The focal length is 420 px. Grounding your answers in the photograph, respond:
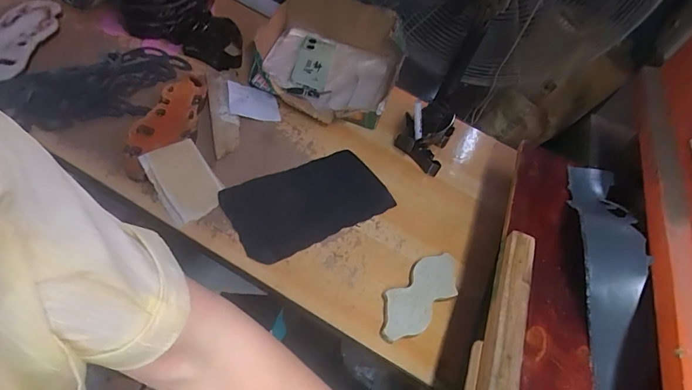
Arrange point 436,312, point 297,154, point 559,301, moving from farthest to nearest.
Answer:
point 297,154 → point 436,312 → point 559,301

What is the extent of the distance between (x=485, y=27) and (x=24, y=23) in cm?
94.4

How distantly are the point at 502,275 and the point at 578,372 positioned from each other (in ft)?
0.466

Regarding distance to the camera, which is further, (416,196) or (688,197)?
(416,196)

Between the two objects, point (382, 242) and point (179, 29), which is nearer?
point (382, 242)

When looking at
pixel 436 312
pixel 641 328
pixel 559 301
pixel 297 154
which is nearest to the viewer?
pixel 641 328

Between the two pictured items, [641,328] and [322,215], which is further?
[322,215]

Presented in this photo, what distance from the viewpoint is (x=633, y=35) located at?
1262 millimetres

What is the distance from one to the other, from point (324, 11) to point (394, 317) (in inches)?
30.02

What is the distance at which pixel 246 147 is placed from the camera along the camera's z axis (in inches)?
31.58

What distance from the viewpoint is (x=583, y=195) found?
0.655 metres

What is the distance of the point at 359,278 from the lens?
0.706 meters

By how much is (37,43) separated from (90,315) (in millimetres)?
855

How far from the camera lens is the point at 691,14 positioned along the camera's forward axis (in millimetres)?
1095

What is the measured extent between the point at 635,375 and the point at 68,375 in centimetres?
58.3

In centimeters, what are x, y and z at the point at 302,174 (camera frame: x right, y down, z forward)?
(-8.5, -4.0, 82.2)

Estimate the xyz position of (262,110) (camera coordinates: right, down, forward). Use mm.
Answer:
(-173, -174, 863)

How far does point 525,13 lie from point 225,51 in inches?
24.58

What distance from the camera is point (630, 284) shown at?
0.519 metres

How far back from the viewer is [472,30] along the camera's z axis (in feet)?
3.150

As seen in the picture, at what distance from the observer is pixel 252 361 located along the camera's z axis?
0.298 m

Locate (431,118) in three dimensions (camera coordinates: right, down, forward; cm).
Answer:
(19.0, -17.0, 93.1)

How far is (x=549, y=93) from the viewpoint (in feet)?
5.123
